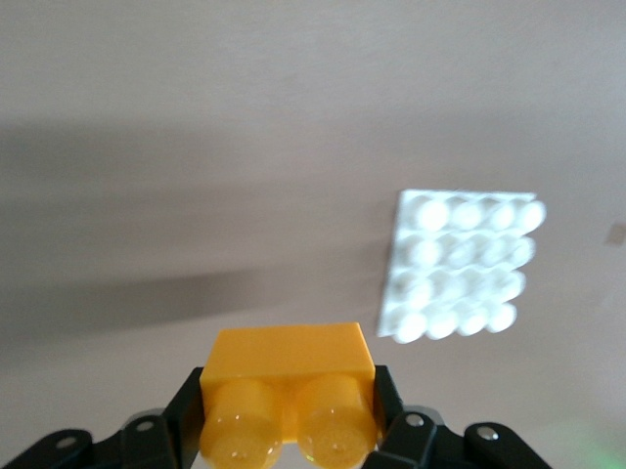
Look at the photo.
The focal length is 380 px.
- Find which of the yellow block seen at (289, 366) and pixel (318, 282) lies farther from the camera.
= pixel (318, 282)
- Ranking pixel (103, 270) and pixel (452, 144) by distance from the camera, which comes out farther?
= pixel (452, 144)
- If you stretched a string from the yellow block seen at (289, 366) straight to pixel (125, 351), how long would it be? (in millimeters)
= 181
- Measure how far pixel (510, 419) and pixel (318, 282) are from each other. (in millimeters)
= 318
